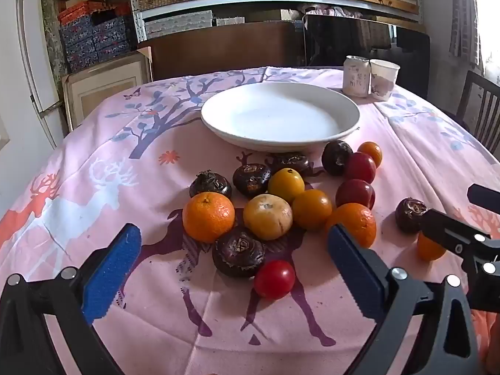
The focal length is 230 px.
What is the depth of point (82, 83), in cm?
111.7
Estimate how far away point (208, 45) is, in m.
1.126
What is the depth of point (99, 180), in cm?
28.2
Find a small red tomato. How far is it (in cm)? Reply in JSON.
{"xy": [274, 279], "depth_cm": 13.7}
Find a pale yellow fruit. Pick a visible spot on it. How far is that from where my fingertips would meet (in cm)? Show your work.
Where the fingertips would meet: pixel (232, 221), depth ≈ 13.1 cm
Pale yellow fruit: pixel (267, 216), depth ≈ 17.9 cm
Forward = object depth - fingertip depth = 17.9 - 13.1 = 4.8 cm
Right of the fingertips ≈ 2.8 cm
Down from the fingertips ≈ 0.9 cm
Distance = √(forward² + right² + down²) = √(4.8² + 2.8² + 0.9²) = 5.6 cm
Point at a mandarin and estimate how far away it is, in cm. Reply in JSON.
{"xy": [209, 216], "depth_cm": 17.9}
